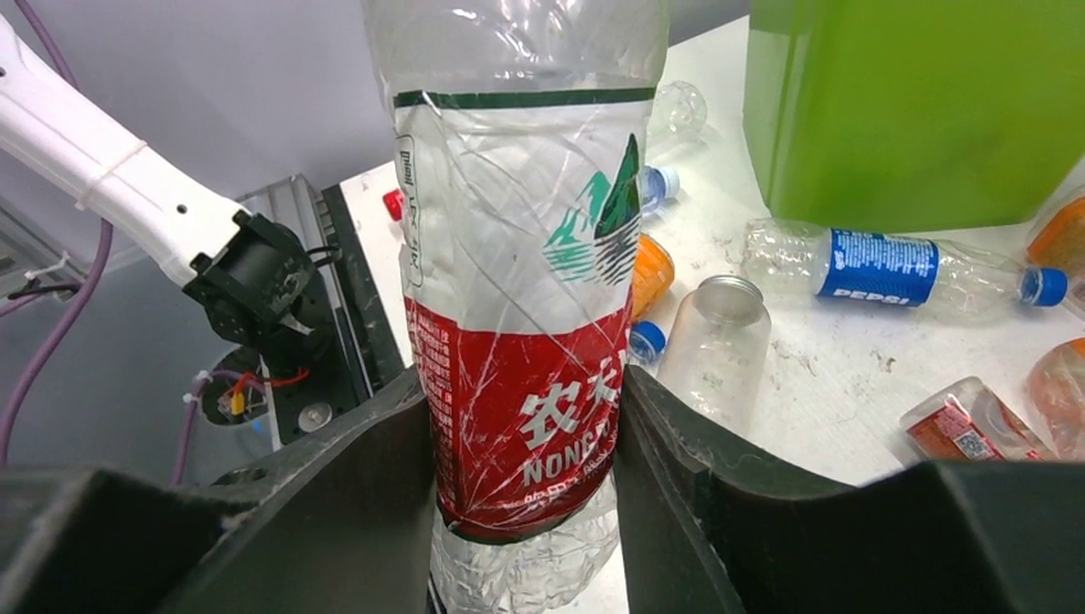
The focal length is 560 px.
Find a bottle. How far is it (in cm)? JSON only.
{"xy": [947, 278], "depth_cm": 42.2}
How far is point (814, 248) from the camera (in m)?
0.46
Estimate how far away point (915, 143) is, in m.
0.43
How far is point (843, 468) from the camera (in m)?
0.39
